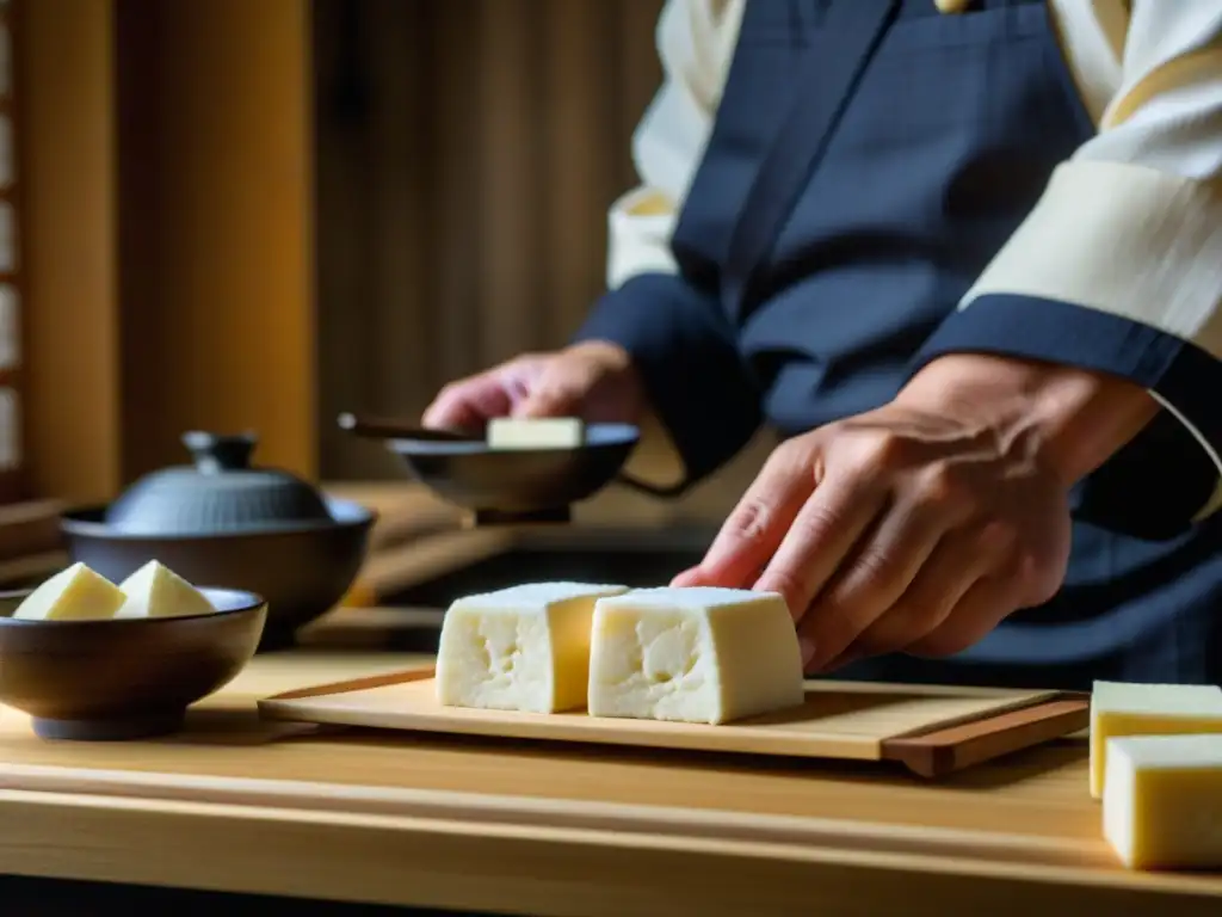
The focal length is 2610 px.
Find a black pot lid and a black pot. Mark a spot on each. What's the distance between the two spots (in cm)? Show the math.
Black pot lid: at (216, 493), depth ≈ 172.7 cm
Black pot: at (232, 533), depth ≈ 168.1 cm
Offset in the image plane ≈ 3.0 cm
Depth offset = 172.7 - 168.1 = 4.6 cm
Total distance = √(offset in the image plane² + depth offset²) = √(3.0² + 4.6²) = 5.5 cm
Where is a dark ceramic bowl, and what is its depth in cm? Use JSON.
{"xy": [241, 559], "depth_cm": 168.4}
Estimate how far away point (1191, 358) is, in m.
1.590
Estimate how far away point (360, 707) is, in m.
1.429
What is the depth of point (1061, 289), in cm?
159.7
